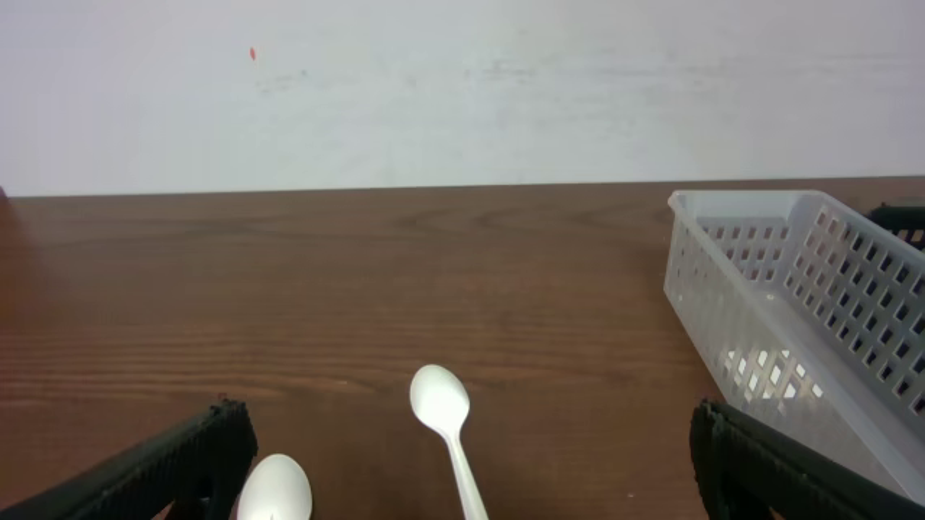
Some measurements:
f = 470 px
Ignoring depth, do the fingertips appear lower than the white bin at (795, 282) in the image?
Yes.
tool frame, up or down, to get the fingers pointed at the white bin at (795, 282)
In the gripper's frame, pointing straight at the white bin at (795, 282) requires the gripper to move down.
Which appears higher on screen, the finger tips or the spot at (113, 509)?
The finger tips are higher in the 2D image.
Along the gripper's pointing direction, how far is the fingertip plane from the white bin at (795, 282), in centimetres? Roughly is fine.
27 cm.
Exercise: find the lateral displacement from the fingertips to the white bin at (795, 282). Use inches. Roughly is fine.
Looks like 11 in right.
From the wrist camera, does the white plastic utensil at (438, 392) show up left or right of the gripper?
For the white plastic utensil at (438, 392), it's left.
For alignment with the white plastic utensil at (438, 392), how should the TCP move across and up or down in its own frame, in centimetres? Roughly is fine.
The gripper should go 2 cm left and 14 cm down.
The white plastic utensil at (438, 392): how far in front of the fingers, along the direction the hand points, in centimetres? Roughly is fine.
17 cm in the pointing direction.
